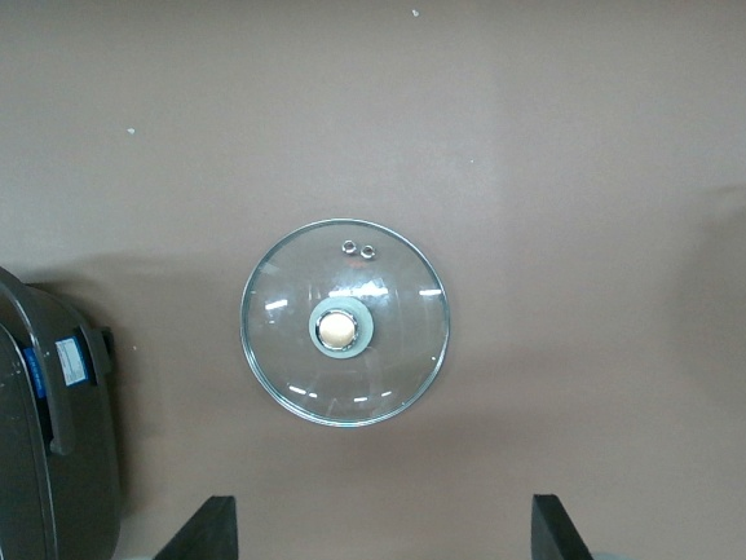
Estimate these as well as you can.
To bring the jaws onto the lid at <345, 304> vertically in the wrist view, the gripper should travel 40 mm up.
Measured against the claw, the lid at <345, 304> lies left.
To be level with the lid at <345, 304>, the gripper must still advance 396 mm.
